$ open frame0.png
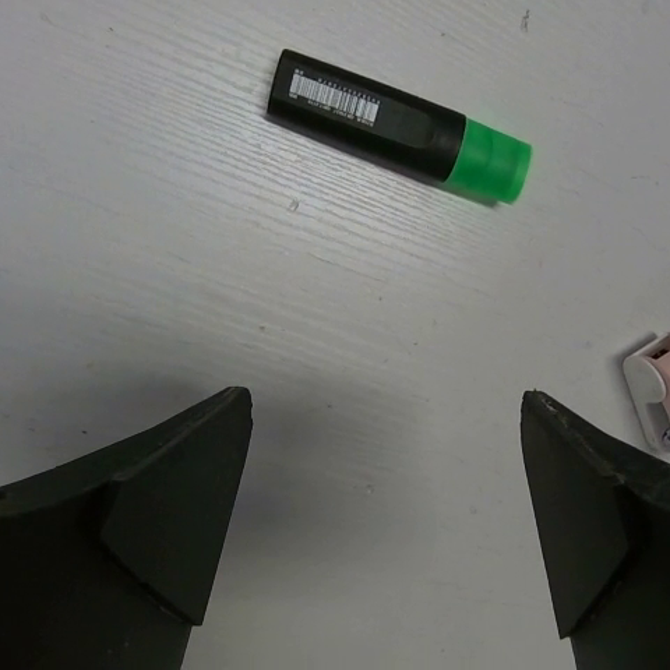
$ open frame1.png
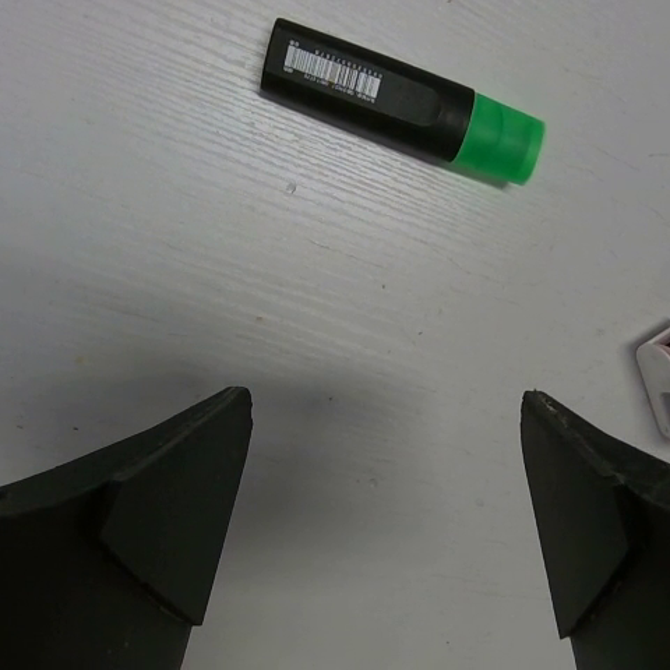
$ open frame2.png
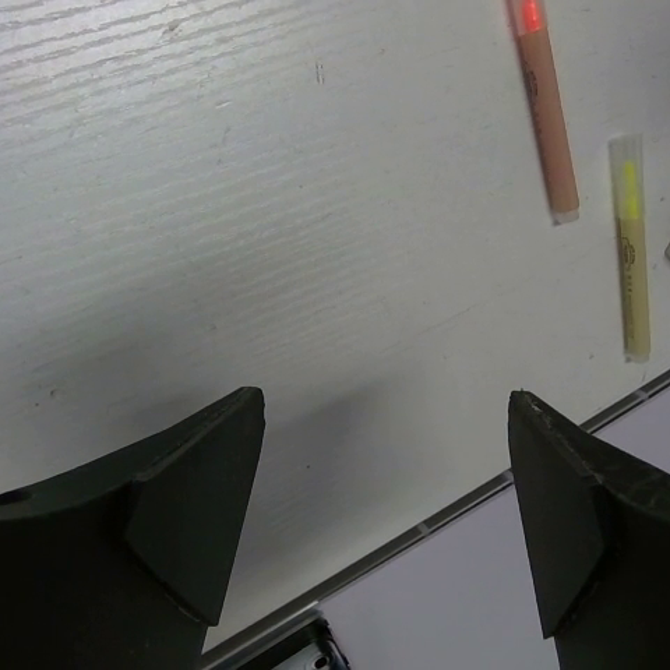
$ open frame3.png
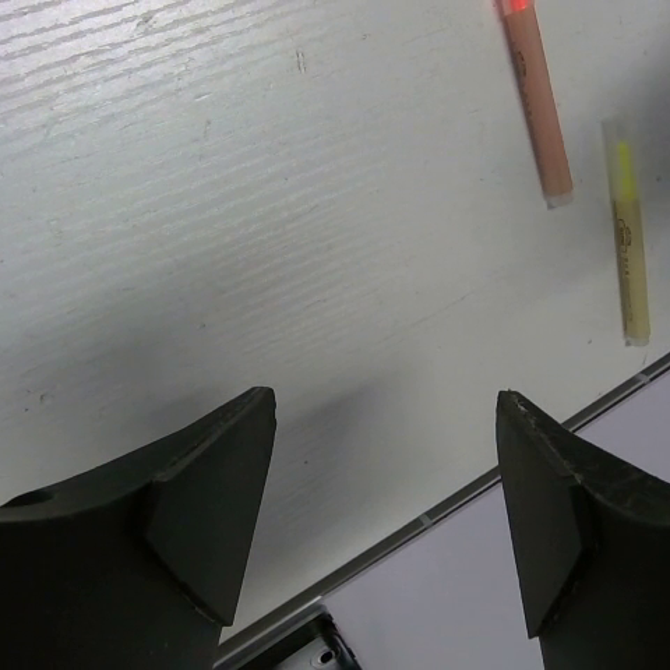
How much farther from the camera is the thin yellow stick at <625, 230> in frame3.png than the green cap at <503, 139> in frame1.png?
2.6 in.
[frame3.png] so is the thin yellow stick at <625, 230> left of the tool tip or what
No.
